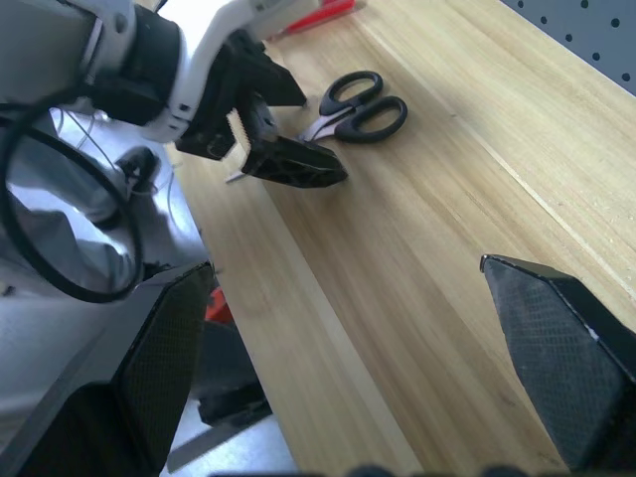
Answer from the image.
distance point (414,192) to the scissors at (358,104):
0.078 metres.
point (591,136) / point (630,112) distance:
0.032 metres.
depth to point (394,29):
0.294 metres.
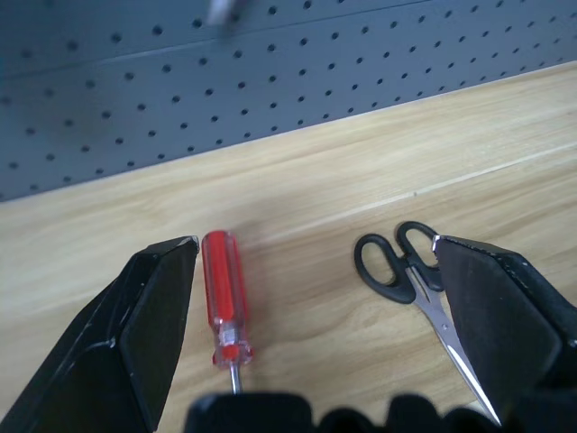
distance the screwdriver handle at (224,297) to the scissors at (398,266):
0.112 metres.
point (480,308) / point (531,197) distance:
0.237 metres.
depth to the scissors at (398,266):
0.229 metres.
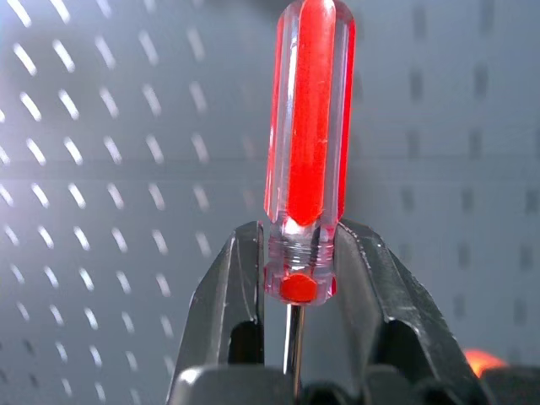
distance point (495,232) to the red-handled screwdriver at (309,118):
0.108 metres.
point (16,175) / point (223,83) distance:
0.137 metres.
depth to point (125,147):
0.173 metres.
